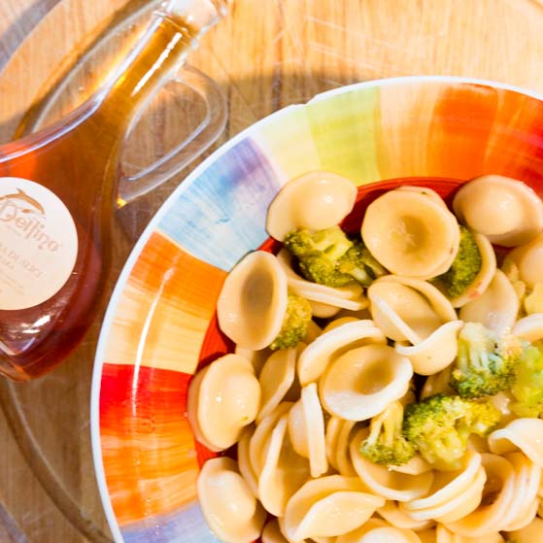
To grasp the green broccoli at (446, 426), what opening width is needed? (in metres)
approx. 0.028 metres
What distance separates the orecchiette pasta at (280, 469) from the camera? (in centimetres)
approx. 32.2 centimetres
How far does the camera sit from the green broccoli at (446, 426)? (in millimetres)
approx. 309 millimetres
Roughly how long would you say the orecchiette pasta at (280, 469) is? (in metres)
approx. 0.030 metres
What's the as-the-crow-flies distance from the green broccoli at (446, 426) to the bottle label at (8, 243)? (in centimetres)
approx. 14.2 centimetres
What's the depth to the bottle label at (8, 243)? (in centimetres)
approx. 32.6 centimetres
